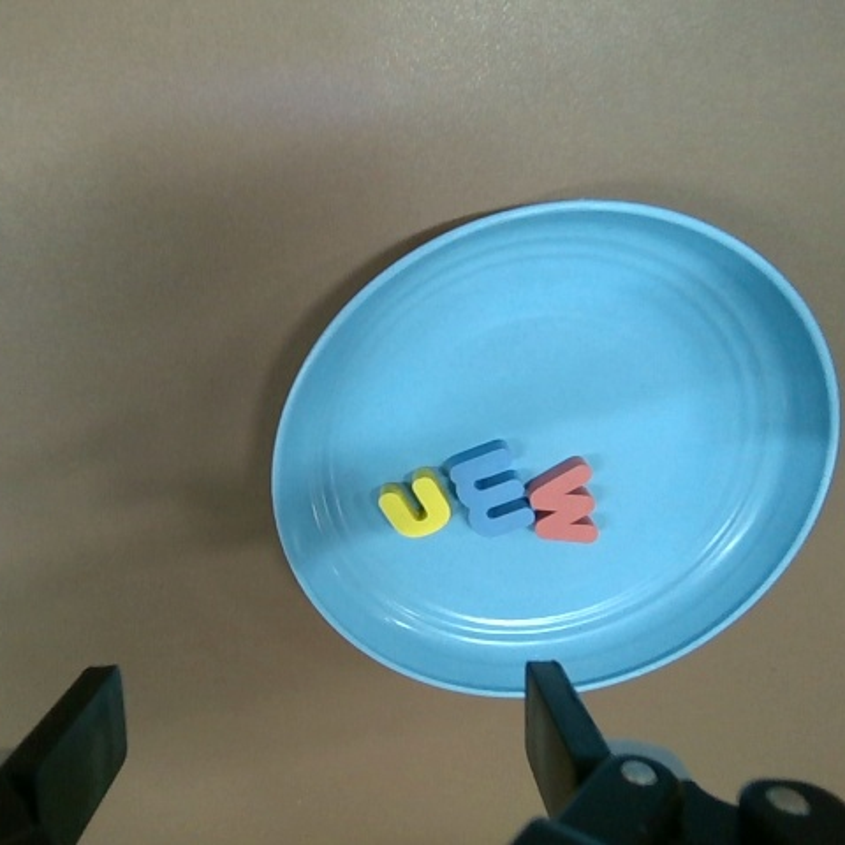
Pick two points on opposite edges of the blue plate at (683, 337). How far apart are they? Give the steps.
Real span ≈ 19.3 cm
Opposite edges: (271, 471), (838, 425)
Span in pixels = √((838 − 271)² + (471 − 425)²) = 569 px
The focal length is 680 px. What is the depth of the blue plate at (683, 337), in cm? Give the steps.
Depth = focal length × real span ÷ span in pixels = 680 × 19.3 ÷ 569 = 23.1 cm
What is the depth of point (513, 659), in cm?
28.6
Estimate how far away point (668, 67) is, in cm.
20.5
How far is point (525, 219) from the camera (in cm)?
20.2
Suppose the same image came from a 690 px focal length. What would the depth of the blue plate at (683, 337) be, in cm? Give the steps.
Depth = focal length × real span ÷ span in pixels = 690 × 19.3 ÷ 569 = 23.4 cm
